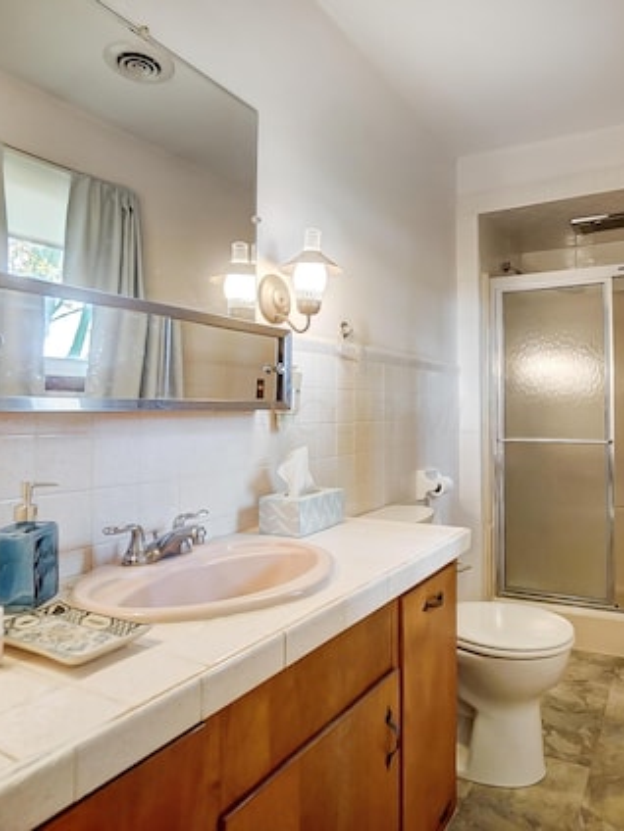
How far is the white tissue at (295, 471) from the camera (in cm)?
146.9
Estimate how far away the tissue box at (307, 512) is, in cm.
140.4
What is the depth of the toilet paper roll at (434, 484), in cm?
231.4
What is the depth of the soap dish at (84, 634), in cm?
72.4
